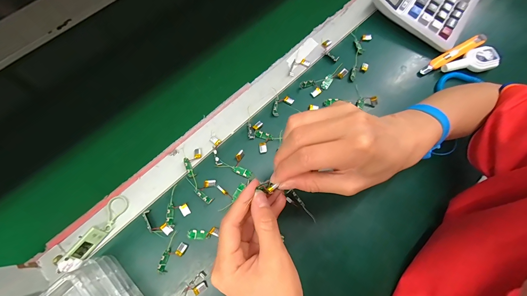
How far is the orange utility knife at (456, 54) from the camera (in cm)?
41.4
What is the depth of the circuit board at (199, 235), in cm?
31.8
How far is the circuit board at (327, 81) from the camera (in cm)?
39.7
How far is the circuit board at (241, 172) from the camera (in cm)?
34.5
